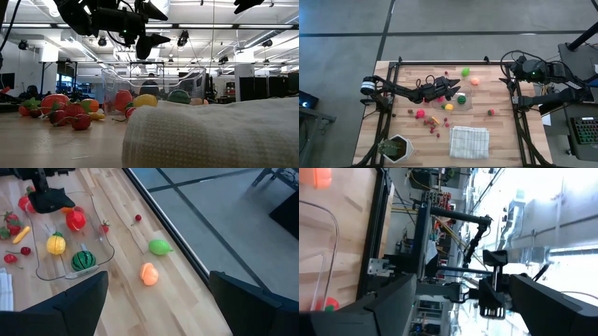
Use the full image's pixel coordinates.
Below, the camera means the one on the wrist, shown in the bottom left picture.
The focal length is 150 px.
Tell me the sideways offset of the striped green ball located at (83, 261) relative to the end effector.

left 0.169 m

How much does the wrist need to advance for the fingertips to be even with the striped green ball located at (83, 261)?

about 0.243 m

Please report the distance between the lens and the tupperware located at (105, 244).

about 0.494 m

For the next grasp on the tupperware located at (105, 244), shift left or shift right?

left

